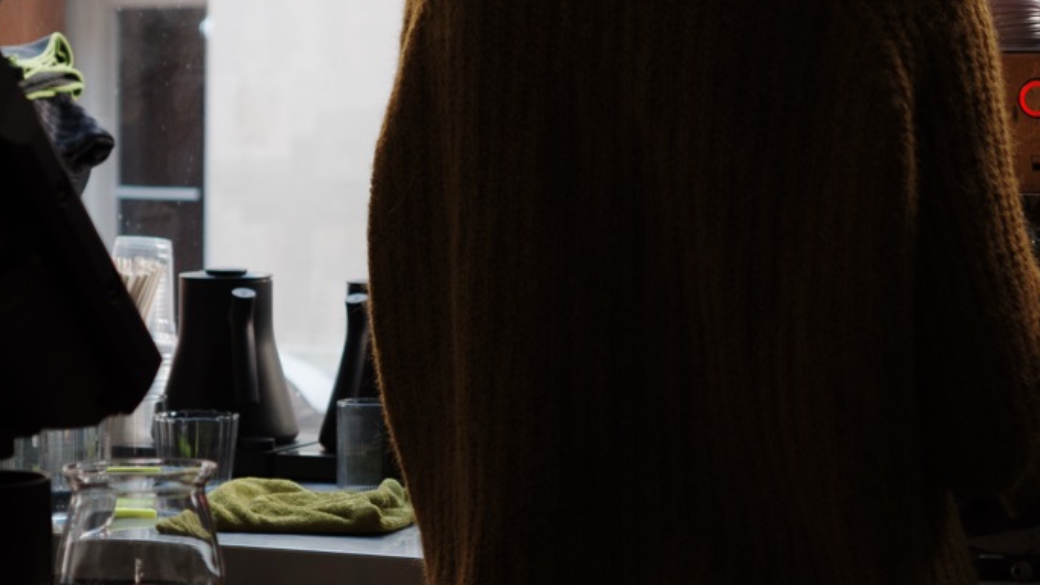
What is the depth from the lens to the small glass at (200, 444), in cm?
297.0
